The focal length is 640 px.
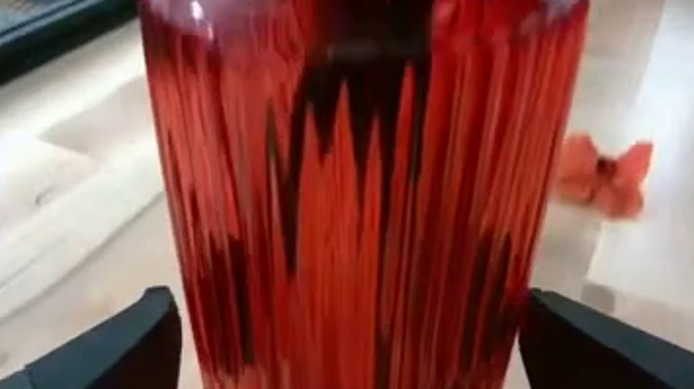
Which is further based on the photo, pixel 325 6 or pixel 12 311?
pixel 12 311

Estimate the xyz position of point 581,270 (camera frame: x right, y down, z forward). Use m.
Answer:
(0.071, 0.024, 0.200)

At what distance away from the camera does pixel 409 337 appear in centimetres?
7.5

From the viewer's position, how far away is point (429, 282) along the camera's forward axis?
0.233ft

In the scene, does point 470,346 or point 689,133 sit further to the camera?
point 689,133

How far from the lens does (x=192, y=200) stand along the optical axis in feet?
0.23

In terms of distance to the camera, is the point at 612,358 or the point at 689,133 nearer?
the point at 612,358

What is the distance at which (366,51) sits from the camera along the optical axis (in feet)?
0.18

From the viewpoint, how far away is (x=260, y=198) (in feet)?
0.21

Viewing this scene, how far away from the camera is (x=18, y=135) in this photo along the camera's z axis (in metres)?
0.26

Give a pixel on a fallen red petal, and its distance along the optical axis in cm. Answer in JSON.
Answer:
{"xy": [605, 174], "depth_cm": 22.8}

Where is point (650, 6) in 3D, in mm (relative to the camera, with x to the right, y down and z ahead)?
(177, -110, 388)

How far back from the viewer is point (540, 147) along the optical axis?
71 mm

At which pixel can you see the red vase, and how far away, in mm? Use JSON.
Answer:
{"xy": [362, 182], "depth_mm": 62}

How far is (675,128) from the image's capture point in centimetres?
27.2

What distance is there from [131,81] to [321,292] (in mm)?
262

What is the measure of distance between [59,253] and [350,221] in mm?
166

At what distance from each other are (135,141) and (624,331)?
212mm

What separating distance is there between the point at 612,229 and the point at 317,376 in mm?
167
